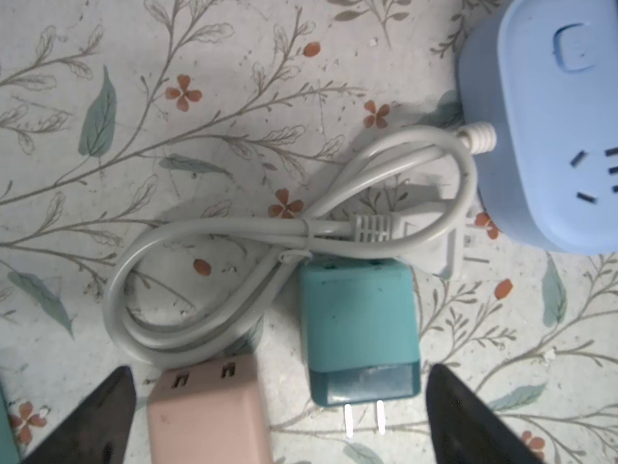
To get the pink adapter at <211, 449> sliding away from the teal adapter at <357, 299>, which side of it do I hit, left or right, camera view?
Right

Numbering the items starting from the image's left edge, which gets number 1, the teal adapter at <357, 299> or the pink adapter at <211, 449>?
The pink adapter

